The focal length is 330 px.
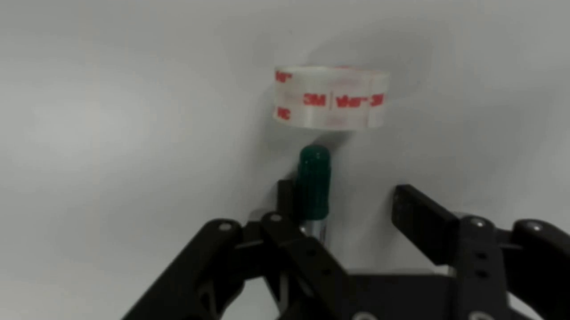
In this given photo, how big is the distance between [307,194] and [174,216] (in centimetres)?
8.1

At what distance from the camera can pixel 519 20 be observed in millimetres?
139

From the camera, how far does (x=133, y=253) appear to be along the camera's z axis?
199 mm

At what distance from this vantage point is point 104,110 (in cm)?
16.7

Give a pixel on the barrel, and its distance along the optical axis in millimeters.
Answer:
[317, 229], 160 millimeters

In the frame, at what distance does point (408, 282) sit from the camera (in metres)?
0.09

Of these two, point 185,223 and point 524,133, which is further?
point 185,223

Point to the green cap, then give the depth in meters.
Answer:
(315, 180), 0.154 meters

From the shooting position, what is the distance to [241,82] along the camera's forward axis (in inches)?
6.18

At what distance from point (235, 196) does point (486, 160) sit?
12.9cm

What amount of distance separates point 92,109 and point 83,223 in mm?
72

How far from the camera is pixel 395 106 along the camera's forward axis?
156mm

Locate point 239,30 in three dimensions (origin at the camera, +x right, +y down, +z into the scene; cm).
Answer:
(-2.1, -6.0, 14.8)

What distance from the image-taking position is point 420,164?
0.542 ft

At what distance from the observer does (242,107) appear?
0.529ft

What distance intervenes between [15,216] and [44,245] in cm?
2.4

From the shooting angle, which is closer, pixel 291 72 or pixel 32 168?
pixel 291 72

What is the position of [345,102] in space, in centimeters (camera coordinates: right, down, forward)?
(2.1, -2.1, 11.4)

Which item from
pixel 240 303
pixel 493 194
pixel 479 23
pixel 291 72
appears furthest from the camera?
pixel 240 303
